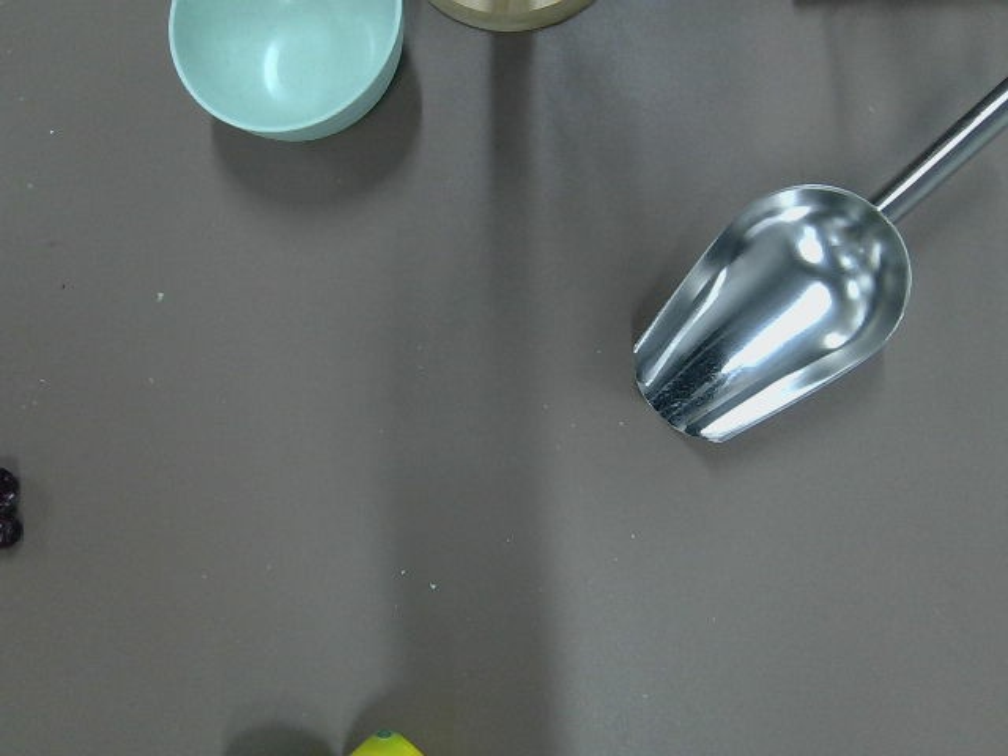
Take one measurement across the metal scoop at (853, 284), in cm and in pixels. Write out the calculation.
Physical span ≈ 8.9 cm
Edge pixels: (795, 188), (886, 339)
Span in pixels = √((886 - 795)² + (339 - 188)²) = 176 px
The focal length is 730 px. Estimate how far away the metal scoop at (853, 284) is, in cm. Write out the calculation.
Depth = focal length × physical span / span in pixels = 730 × 8.9 / 176 = 36.9 cm
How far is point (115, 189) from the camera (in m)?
0.47
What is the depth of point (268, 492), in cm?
44.0
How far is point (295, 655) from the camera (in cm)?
43.0
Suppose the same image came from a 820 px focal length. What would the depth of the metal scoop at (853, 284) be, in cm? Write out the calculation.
Depth = focal length × physical span / span in pixels = 820 × 8.9 / 176 = 41.5 cm
